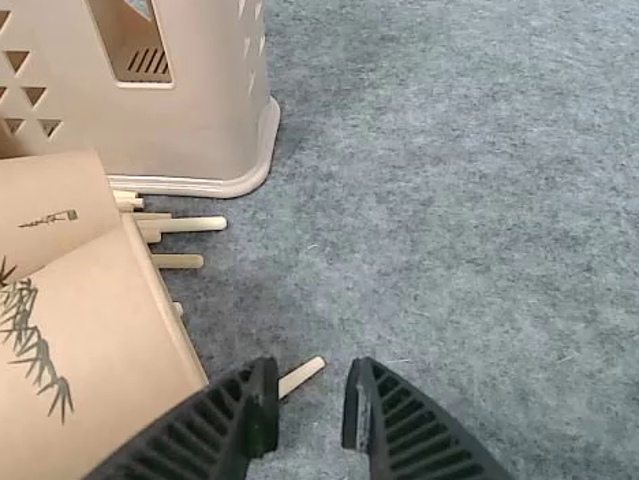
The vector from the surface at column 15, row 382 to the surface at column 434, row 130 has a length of 215mm.
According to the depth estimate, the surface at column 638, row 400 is 200mm from the camera.
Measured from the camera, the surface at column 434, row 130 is 294mm away.
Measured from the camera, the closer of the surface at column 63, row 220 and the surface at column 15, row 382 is the surface at column 15, row 382.
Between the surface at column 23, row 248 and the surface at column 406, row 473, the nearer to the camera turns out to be the surface at column 406, row 473.
